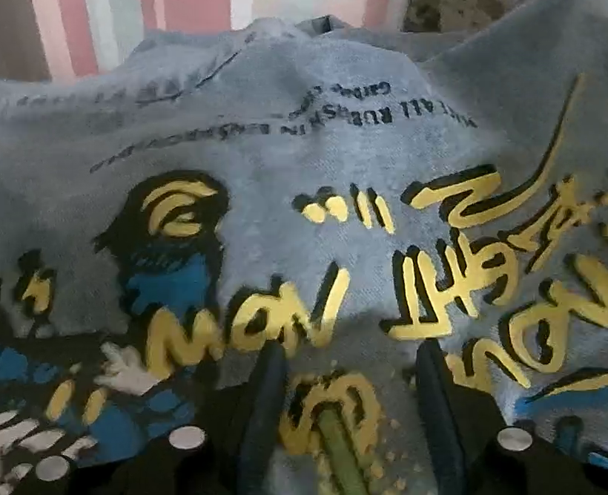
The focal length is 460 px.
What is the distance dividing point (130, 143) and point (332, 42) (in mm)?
90

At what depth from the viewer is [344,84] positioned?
0.161 meters

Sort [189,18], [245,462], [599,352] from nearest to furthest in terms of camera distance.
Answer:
[245,462] < [599,352] < [189,18]

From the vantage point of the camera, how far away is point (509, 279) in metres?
0.126

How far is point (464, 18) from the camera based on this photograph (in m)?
0.622

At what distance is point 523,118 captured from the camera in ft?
0.508

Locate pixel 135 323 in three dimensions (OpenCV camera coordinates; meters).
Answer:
(-0.045, 0.020, 0.115)

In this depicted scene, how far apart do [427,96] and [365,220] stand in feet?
0.204

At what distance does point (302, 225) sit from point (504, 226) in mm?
64

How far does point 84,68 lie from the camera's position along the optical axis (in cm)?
68.6

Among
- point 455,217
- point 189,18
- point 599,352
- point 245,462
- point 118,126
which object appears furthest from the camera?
point 189,18

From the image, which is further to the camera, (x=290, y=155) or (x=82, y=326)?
(x=290, y=155)

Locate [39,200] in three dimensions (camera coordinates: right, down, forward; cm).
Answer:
(-8.6, -1.5, 12.9)

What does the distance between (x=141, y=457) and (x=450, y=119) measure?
14.4 cm

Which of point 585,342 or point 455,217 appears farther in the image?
point 455,217

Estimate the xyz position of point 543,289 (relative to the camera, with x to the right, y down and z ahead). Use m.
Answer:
(0.071, 0.013, 0.122)

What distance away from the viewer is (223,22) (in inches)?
27.57

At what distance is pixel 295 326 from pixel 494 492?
6.5 centimetres

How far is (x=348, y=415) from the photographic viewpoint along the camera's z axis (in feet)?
0.335

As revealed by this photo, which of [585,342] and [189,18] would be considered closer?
[585,342]

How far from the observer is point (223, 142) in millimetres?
143

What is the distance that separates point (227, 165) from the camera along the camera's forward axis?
13.7cm
